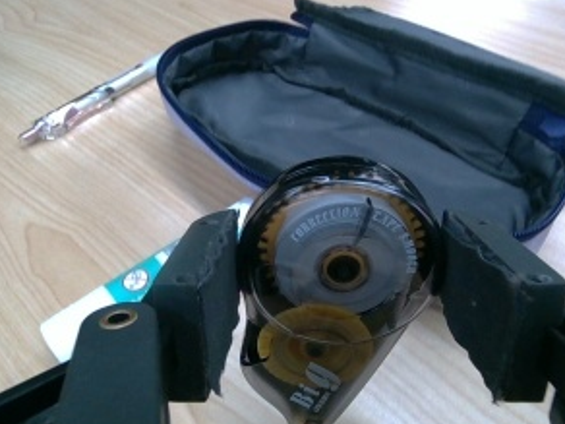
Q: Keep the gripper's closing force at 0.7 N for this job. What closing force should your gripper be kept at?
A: My gripper's closing force should be kept at 0.7 N.
Q: What is the true 3D distance from the spot at pixel (513, 10) to the correction tape dispenser at (341, 295), in inches? Roughly is fine. Tell me briefly.
A: About 16 in apart.
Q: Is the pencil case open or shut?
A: It's open.
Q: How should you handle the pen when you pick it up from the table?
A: Grip it gently around the middle of its barrel so it doesn't roll or slip.
Q: Distance of the spot at pixel (6, 76) relative to the spot at pixel (190, 99), in inches? Roughly is fine. Tell me briefly.
A: Straight line: 7 in.
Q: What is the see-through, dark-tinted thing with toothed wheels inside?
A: It's a correction tape dispenser.
Q: What's the 3D distance the spot at pixel (457, 295) to the spot at pixel (134, 148), in inches? Roughly is fine. Tell me briefly.
A: Just about 9 in.
Q: How far does the camera sit from the correction tape dispenser at (341, 295), in inches? Roughly is fine. Tell me briefly.
A: About 3 in.
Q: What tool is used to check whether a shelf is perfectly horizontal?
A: A spirit level.
